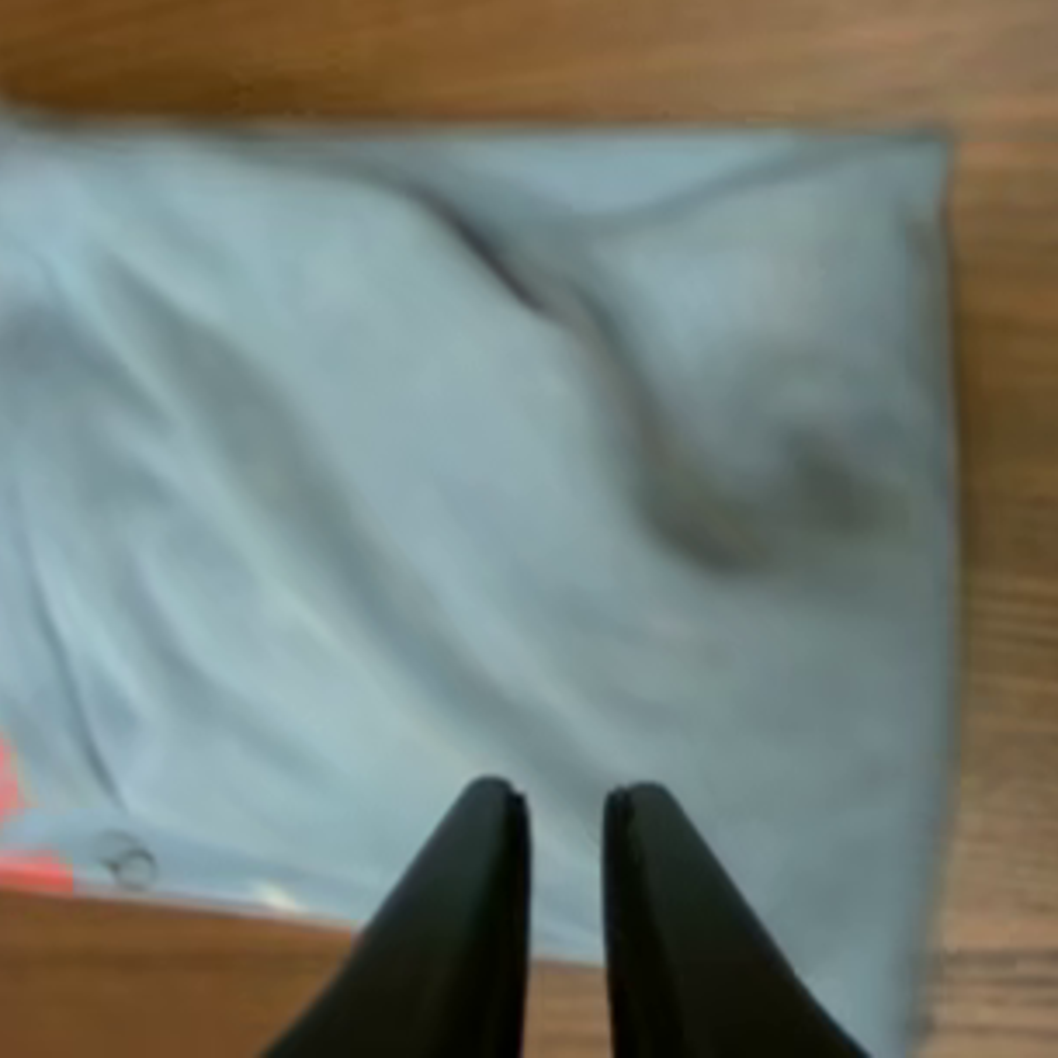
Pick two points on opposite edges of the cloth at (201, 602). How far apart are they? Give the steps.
Real span: about 19.6 cm
Endpoints: (191, 901), (217, 128)
Span in pixels = sqrt((217 - 191)^2 + (901 - 128)^2) = 773 px
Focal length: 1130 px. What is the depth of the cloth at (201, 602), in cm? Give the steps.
Distance from the camera = focal length * real span / span in pixels = 1130 * 19.6 / 773 = 28.7 cm
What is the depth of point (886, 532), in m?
0.223
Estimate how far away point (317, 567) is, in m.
0.254
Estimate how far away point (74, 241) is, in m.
0.256
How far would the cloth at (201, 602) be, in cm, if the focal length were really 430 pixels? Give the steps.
Distance from the camera = focal length * real span / span in pixels = 430 * 19.6 / 773 = 10.9 cm
